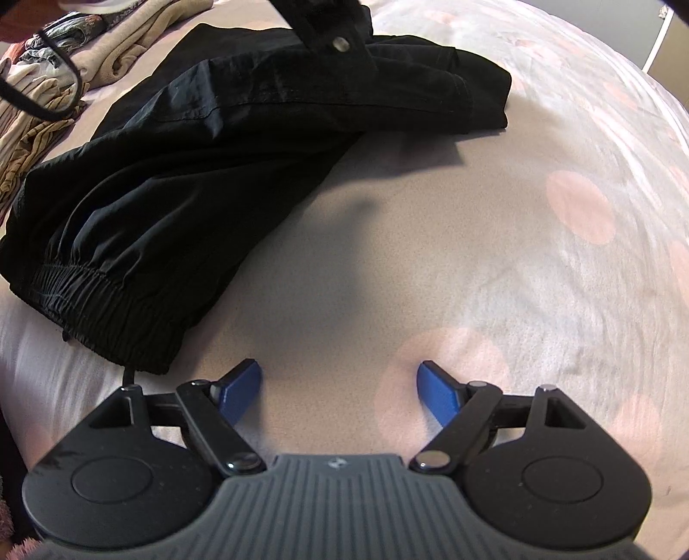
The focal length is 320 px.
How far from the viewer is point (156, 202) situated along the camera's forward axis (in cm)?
13.7

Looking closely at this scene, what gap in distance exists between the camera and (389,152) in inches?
8.12

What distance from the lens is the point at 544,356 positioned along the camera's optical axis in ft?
0.481

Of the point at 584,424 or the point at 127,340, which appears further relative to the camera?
the point at 127,340

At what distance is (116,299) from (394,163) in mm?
184

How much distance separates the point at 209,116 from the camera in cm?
14.4

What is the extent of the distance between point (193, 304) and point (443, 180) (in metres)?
0.167

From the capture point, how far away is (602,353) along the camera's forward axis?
14.4 cm

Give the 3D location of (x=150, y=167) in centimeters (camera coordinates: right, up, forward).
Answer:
(-10.3, 6.6, 14.4)

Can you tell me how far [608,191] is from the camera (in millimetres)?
195

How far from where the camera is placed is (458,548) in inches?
1.33

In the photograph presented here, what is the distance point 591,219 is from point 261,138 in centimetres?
23.6

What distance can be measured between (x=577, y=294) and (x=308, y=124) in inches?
7.51

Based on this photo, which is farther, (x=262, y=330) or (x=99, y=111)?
(x=99, y=111)

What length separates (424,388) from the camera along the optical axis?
0.130 metres

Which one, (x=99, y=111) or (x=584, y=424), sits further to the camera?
(x=99, y=111)

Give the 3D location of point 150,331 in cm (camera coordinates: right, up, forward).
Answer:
(-8.9, -2.0, 13.2)
